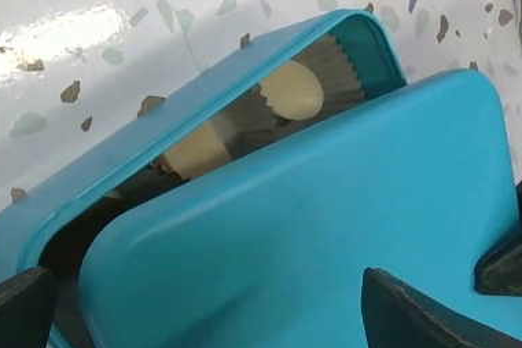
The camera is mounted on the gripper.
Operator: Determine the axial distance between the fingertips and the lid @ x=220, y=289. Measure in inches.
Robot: 0.2 in
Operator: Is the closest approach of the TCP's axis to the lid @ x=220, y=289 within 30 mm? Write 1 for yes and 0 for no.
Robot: 1
